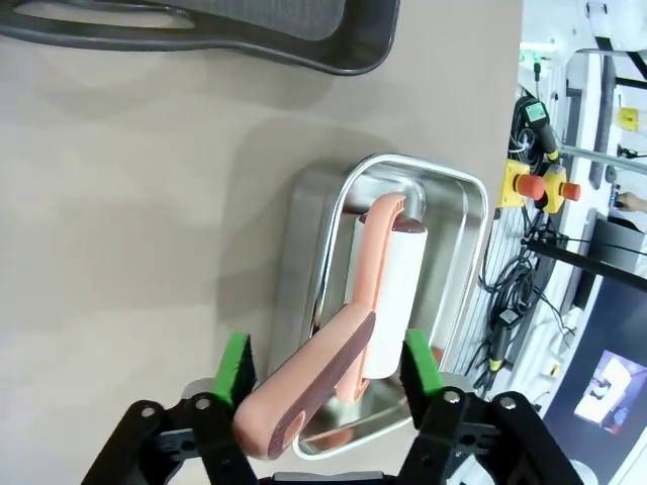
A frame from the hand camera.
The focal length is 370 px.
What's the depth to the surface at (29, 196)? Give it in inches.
Roughly 5 in.

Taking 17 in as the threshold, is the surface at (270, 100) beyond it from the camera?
No.

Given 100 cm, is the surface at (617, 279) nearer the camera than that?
Yes.

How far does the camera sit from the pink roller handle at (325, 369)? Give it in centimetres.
Roughly 14 cm.

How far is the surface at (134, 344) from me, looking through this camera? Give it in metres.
Roughly 0.18 m.

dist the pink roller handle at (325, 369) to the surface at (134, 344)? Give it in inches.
Roughly 4 in.

